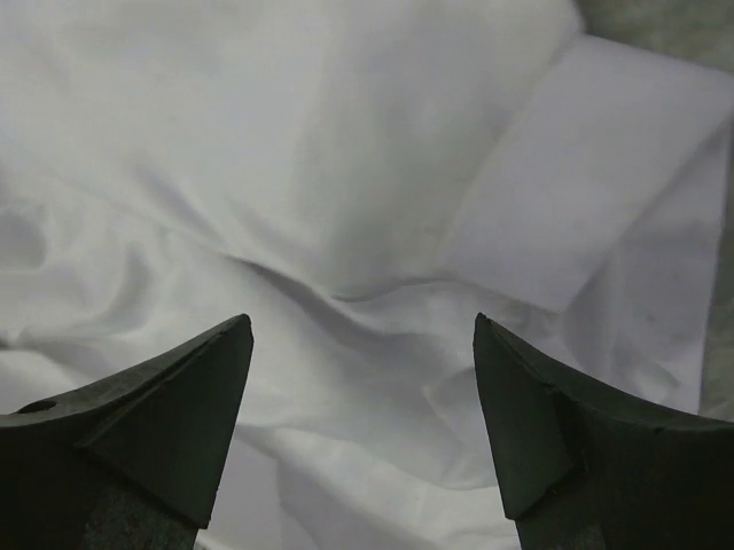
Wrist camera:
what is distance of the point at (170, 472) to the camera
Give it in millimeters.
92 mm.
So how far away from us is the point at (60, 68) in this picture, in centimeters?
22.2 cm.
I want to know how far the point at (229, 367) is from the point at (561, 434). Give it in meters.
0.089 m.
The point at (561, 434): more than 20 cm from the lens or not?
Nope.
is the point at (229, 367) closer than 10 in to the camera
Yep.
